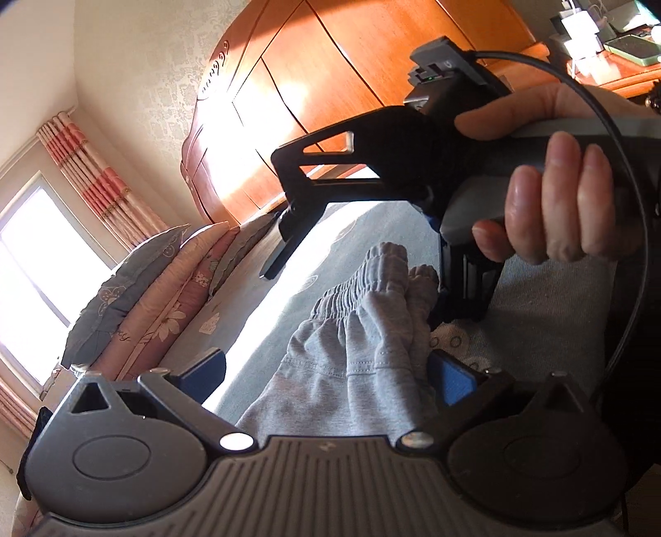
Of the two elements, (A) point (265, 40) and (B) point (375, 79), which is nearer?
(B) point (375, 79)

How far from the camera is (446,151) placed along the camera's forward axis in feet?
0.487

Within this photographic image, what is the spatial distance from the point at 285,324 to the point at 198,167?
1.374m

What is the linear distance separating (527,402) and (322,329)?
0.205 m

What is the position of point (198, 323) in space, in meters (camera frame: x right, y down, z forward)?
(-0.383, 0.135, 0.856)

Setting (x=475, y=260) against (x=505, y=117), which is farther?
(x=475, y=260)

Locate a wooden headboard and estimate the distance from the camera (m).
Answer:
[310,83], 0.694 m

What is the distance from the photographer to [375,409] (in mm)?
141

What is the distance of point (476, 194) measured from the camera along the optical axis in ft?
0.447

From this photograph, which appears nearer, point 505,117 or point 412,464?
point 412,464

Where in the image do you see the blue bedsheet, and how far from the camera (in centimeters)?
[372,231], 43.9 centimeters

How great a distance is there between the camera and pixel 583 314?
0.137m

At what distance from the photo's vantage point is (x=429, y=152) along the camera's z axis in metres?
0.150

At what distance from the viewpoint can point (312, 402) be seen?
0.240m

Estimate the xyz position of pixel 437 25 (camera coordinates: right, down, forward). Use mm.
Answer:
(207, -476, 403)

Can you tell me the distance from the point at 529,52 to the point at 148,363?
130.5 centimetres

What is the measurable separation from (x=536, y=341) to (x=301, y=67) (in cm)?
81.9

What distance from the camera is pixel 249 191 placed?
124.0 cm

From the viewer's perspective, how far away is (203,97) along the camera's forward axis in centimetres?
108.8
